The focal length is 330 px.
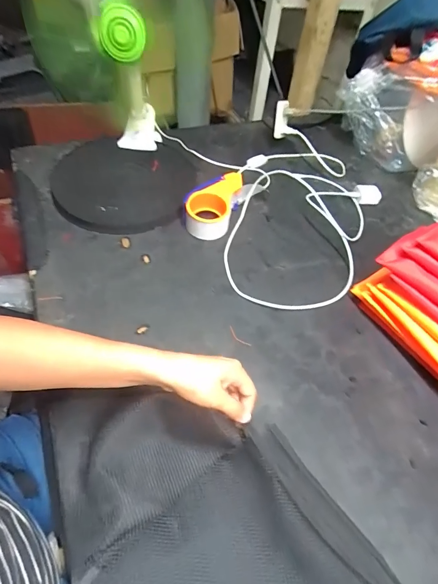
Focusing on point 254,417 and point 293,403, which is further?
point 293,403

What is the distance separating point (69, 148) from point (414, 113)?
764 mm

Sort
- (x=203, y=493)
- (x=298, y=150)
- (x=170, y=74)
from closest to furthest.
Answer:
1. (x=203, y=493)
2. (x=298, y=150)
3. (x=170, y=74)

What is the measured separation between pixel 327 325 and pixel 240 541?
314 millimetres

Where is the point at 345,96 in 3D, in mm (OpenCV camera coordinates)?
(300, -465, 789)

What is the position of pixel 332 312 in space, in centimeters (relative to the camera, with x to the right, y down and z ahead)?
(18.4, 3.4, 54.0)

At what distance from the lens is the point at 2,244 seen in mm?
953

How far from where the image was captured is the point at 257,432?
0.386m

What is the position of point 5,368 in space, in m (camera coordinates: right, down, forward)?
(-0.202, 0.072, 0.313)

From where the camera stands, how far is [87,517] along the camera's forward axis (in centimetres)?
33.6

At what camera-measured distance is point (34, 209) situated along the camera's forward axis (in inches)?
24.91

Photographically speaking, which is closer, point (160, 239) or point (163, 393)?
point (163, 393)

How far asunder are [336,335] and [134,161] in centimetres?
54.7

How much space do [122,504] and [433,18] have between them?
101.6cm

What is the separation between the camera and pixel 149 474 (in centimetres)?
36.1

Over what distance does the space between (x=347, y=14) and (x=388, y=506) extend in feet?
4.695

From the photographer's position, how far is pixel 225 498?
1.154 feet

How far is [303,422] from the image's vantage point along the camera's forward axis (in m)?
0.421

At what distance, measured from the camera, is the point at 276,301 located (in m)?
0.542

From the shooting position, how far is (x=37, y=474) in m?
0.435

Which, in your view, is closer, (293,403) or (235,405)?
(235,405)

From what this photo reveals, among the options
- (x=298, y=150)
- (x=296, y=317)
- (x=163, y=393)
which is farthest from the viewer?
(x=298, y=150)

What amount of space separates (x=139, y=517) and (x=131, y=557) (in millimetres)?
33
